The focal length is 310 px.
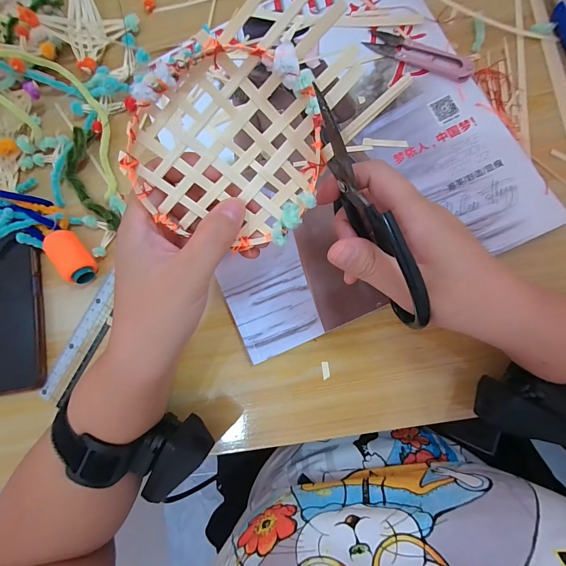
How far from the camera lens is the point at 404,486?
21.8cm

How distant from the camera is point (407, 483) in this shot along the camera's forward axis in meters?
0.22

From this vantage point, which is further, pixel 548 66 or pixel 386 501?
pixel 548 66

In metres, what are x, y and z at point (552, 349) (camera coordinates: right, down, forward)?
(0.157, 0.039, 0.181)

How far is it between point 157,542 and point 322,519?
566mm

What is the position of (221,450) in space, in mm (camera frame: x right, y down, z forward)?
(-54, 148, 276)

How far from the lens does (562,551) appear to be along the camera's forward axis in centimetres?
16.0

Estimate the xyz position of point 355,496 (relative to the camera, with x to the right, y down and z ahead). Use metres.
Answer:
(0.051, 0.151, 0.220)

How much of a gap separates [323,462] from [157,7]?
50.2 centimetres

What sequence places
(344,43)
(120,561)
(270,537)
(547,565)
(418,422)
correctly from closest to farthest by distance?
(547,565) → (270,537) → (418,422) → (344,43) → (120,561)

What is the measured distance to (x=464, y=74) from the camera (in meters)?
0.28

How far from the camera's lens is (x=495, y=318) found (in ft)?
0.58

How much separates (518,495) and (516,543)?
0.04 meters

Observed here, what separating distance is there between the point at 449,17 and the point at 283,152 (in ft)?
0.87

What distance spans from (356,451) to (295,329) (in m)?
0.14

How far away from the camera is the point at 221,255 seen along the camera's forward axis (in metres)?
0.18

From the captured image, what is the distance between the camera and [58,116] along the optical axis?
1.112ft

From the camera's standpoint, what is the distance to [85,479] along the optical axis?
0.21 meters

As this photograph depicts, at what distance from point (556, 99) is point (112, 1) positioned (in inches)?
17.97

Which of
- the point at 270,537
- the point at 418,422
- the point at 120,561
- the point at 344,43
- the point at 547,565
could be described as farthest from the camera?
the point at 120,561

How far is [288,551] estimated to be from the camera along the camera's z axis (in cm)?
18.8

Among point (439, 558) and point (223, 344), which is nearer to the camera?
point (439, 558)
